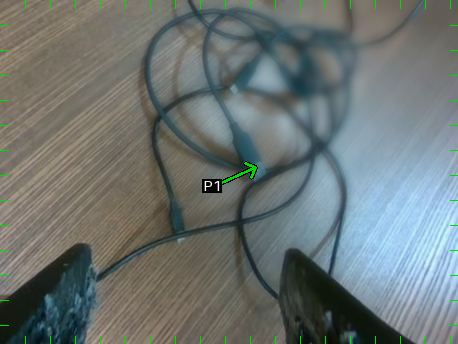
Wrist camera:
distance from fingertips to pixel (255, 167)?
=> about 22.0 cm
